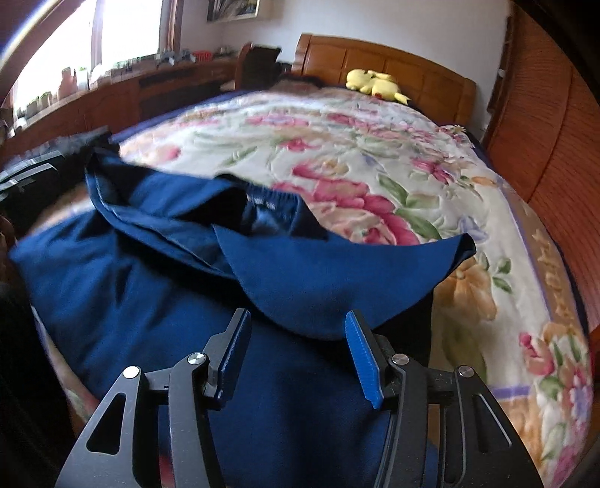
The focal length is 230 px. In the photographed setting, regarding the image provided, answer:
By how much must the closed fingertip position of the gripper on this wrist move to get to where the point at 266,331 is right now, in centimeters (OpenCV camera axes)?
(-2.9, 2.2, 4.8)

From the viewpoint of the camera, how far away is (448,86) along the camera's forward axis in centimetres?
116.9

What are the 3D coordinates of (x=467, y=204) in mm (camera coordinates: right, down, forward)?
(428, -134, 482)

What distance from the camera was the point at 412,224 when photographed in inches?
15.15

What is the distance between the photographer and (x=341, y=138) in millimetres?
662

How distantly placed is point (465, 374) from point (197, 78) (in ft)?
6.35

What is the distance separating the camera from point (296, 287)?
0.588 ft

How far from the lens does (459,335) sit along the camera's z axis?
0.773 ft

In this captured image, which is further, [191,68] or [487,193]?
[191,68]

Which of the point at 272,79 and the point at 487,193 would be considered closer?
the point at 487,193

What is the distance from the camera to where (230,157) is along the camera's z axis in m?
0.48

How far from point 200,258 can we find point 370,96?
1.66 metres

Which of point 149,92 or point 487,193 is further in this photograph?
point 149,92

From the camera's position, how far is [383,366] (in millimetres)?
77

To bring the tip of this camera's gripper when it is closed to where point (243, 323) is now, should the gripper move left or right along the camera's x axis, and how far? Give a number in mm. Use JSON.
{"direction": "left", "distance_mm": 30}

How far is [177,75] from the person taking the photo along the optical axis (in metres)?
1.03

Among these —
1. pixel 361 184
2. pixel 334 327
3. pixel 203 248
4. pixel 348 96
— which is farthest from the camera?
pixel 348 96

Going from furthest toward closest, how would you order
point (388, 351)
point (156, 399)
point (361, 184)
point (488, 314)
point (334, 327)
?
point (361, 184) → point (488, 314) → point (334, 327) → point (388, 351) → point (156, 399)

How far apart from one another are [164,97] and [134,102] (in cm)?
25.9

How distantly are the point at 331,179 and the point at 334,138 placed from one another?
28.6 cm

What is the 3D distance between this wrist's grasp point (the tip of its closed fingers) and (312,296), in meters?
0.05

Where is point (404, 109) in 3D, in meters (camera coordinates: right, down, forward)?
(0.685, -0.979, 1.222)

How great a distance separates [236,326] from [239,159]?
0.46 metres

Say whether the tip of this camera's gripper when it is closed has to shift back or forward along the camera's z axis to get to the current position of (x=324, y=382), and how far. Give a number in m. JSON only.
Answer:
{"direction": "forward", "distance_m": 0.024}

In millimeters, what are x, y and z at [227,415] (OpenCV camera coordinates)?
(-51, 108, 126)

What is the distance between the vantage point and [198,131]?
1.944 ft

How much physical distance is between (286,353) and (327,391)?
0.04m
